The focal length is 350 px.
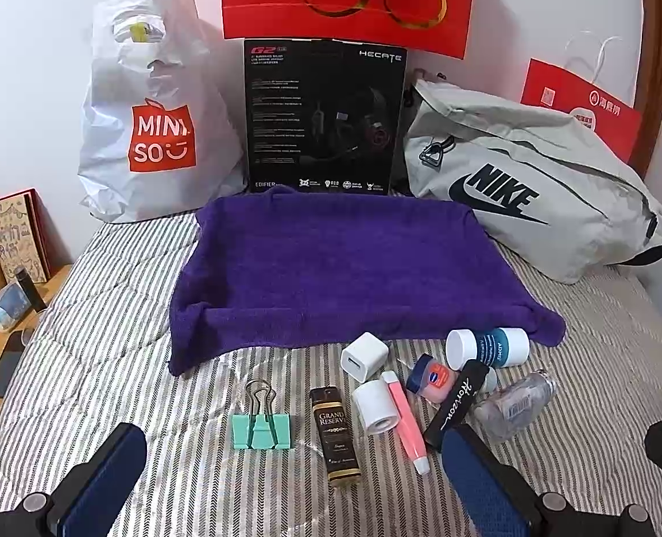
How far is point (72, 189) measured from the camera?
55.3 centimetres

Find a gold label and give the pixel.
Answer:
(336,432)

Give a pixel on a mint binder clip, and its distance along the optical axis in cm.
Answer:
(262, 427), 22.3 cm

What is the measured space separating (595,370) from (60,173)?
900mm

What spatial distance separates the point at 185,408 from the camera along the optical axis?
240 mm

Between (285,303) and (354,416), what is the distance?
128mm

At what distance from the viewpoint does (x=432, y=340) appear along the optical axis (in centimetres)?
31.3

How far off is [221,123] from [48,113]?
39.3 cm

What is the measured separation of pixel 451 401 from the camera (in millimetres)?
242

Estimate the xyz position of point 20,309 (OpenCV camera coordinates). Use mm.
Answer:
(-598, 51, 485)

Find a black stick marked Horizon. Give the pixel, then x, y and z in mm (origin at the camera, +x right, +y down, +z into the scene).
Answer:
(454,407), at (95, 100, 238)

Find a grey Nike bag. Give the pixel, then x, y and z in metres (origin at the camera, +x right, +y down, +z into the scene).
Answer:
(530, 185), at (0.253, -0.114, 0.389)

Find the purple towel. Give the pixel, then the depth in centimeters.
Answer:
[347,265], 38.2 centimeters

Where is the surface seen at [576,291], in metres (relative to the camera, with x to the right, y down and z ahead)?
(0.341, 0.016, 0.404)

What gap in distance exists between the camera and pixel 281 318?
0.28 m

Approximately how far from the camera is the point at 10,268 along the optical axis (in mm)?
557

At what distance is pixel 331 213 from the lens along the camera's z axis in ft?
1.45

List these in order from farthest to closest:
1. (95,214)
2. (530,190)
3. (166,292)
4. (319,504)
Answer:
1. (95,214)
2. (530,190)
3. (166,292)
4. (319,504)

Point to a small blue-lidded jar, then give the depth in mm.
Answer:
[430,378], 260 mm

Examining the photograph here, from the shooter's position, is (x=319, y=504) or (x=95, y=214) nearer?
(x=319, y=504)

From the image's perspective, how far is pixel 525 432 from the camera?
241mm

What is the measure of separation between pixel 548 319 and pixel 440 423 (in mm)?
168

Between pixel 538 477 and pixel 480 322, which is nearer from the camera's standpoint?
pixel 538 477
